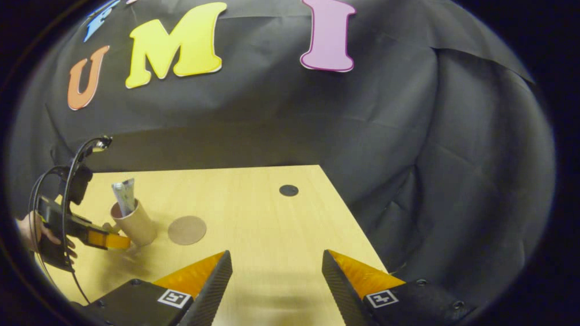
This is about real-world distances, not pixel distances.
**Question:** Measure the straight-line distance from the spot at pixel x=242, y=51 to the spot at pixel x=311, y=284.
**Answer:** 24.6 inches

**Question:** Measure the straight-line distance from the spot at pixel x=221, y=187 to the spot at pixel x=358, y=51.
**Answer:** 24.3 inches

**Question:** Measure the straight-line distance from the spot at pixel x=128, y=116 to the spot at pixel x=244, y=179.
**Answer:** 18.6 inches

**Question:** the spot at pixel x=242, y=51 vs the spot at pixel x=244, y=179, which is further away
**Answer:** the spot at pixel x=244, y=179

**Question:** Compare the depth of the spot at pixel x=221, y=187 and the spot at pixel x=311, y=284; which is closer to the camera?
**Answer:** the spot at pixel x=311, y=284

**Question:** Is the spot at pixel x=128, y=116 less than 39 inches away from where the picture was taken? Return a boolean.
**Answer:** true

**Question:** How far from the camera would you say the spot at pixel x=344, y=128 is?
**Answer:** 22.5 inches

